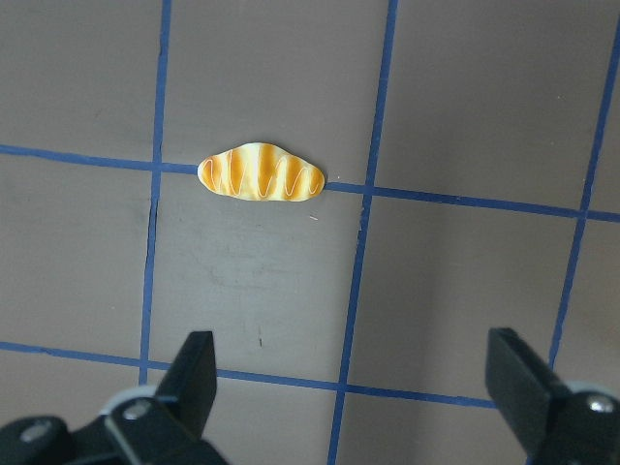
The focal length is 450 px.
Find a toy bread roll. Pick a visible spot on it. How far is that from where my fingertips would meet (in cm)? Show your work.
Where the fingertips would meet: pixel (350, 341), depth ≈ 15.9 cm
Toy bread roll: pixel (257, 170), depth ≈ 46.3 cm
Forward = object depth - fingertip depth = 46.3 - 15.9 = 30.4 cm
Right of the fingertips ≈ -7.3 cm
Down from the fingertips ≈ -10.1 cm
Total distance = √(forward² + right² + down²) = √(30.4² + (-7.3)² + (-10.1)²) = 32.9 cm
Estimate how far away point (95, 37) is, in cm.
48.2
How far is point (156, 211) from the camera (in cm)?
50.9
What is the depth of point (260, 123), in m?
0.491
